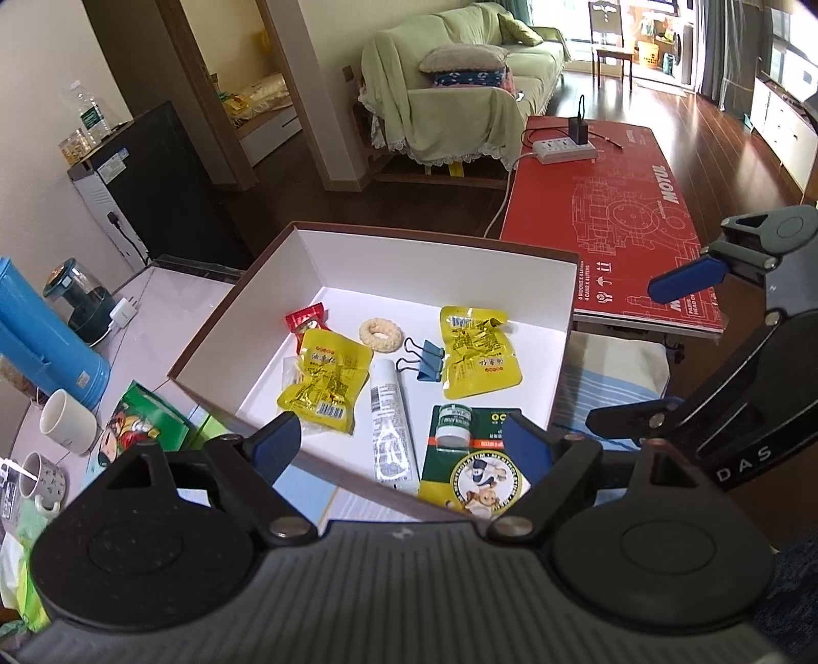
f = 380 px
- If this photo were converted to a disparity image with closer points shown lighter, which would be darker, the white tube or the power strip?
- The power strip
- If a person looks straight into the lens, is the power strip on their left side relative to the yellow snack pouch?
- Yes
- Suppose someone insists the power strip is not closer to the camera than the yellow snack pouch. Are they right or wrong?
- Right
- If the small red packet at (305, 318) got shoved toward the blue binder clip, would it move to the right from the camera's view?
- Yes
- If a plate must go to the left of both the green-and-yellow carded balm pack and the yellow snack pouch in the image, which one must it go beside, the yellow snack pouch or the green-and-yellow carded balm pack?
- The yellow snack pouch
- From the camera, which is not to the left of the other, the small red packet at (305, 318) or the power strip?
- The power strip
